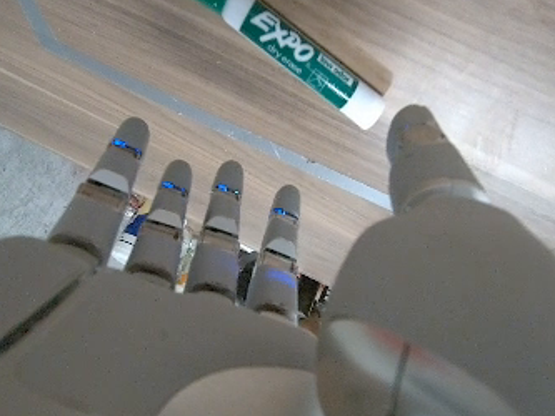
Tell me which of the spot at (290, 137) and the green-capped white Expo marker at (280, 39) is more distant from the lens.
The spot at (290, 137) is more distant.
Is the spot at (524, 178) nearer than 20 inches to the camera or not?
Yes.
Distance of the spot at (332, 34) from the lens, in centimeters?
Around 18.3 centimeters.
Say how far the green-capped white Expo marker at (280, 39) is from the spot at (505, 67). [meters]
The distance is about 0.102 meters.
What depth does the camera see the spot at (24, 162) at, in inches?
Estimated at 25.7 inches.
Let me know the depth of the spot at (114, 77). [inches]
The camera is 11.8 inches from the spot at (114, 77).
